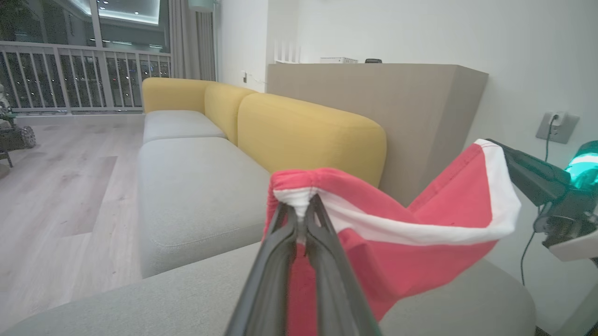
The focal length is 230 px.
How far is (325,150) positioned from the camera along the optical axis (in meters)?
0.84

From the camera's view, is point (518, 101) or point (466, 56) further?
point (466, 56)

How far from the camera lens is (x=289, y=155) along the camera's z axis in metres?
1.07

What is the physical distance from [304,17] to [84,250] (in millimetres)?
2072

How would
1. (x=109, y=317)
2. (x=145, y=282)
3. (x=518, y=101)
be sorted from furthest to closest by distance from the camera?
(x=518, y=101)
(x=145, y=282)
(x=109, y=317)

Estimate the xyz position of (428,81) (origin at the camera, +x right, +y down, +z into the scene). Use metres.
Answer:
(0.458, -0.345, 0.800)

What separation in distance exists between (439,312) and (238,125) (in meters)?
1.59

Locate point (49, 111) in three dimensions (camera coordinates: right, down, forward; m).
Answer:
(-3.306, -0.884, 2.839)

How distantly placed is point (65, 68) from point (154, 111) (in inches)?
66.25

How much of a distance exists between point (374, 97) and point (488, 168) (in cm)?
87.7

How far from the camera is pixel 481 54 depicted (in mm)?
839

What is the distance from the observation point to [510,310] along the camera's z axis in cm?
50.1

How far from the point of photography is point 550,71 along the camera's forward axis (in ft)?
2.22

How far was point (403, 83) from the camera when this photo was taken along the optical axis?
2.892 ft

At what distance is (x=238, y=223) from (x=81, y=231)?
979 millimetres

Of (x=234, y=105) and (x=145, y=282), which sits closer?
(x=145, y=282)

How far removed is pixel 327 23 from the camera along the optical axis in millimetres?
1574

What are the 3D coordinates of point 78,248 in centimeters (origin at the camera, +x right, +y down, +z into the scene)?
(-101.6, 32.4, 100.2)

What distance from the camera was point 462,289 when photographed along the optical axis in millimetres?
525

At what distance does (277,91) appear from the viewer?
5.923 feet

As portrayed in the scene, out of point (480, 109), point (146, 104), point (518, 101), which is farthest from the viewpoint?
point (146, 104)

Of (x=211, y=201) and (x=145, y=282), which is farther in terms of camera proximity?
(x=211, y=201)

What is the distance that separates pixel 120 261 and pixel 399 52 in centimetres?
164.2
